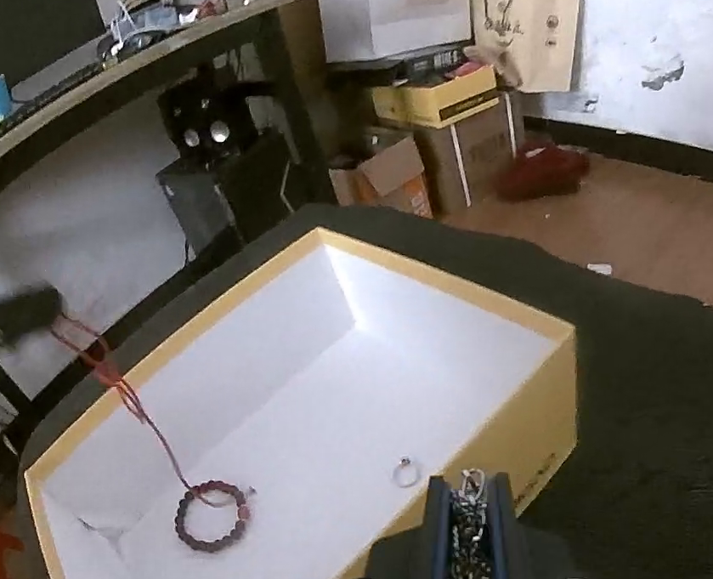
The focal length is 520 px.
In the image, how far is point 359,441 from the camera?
0.372 m

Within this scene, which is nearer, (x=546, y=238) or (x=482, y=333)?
(x=482, y=333)

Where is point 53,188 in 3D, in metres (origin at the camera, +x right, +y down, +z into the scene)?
(-0.816, -0.290, 1.200)

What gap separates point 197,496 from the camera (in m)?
0.378

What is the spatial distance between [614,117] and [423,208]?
2.258 ft

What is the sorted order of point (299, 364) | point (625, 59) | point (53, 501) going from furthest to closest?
point (625, 59), point (299, 364), point (53, 501)

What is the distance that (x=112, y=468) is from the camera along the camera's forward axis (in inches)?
14.16

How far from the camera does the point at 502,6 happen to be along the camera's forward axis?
1350 millimetres

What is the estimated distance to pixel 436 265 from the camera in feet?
1.749

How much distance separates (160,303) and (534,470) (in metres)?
1.414

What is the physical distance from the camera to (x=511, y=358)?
0.305 meters

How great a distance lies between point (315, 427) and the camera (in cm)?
39.7

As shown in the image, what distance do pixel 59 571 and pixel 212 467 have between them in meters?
0.171

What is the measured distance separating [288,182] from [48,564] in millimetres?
1072

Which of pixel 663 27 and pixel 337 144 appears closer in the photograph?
pixel 663 27

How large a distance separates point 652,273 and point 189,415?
1057 millimetres

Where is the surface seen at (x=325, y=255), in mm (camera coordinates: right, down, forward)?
(-26, -28, 433)

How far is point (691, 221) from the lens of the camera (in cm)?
116.0

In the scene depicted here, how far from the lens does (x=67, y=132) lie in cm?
74.6

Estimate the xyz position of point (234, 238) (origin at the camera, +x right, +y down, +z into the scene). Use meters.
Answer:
(-0.295, -0.126, 1.234)

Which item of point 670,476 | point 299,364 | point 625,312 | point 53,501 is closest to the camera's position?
point 670,476

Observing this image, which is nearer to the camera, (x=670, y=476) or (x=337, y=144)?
(x=670, y=476)

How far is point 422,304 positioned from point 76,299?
1295 millimetres
